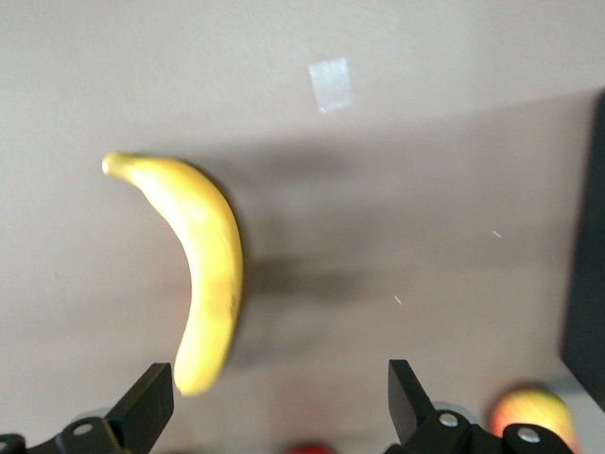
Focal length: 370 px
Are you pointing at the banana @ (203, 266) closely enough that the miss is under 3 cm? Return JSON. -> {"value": false}
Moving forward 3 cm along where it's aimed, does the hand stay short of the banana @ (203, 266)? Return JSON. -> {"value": true}
